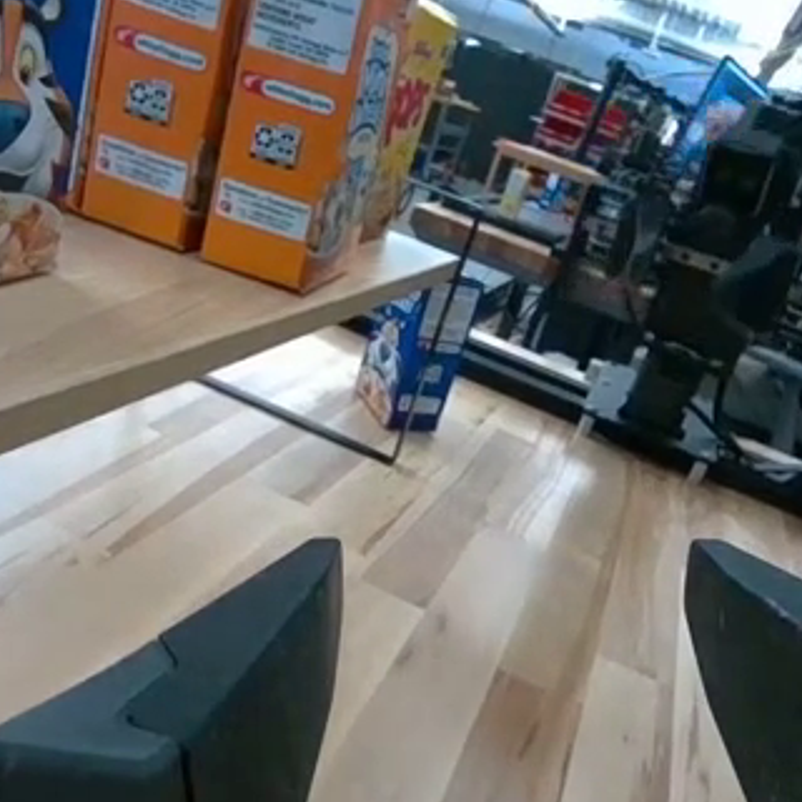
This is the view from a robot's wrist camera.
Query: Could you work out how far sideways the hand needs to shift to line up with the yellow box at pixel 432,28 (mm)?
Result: 21 mm left
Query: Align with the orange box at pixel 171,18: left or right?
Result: Left
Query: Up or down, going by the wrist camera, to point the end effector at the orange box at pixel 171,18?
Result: Up
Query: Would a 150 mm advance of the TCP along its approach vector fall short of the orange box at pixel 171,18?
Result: Yep
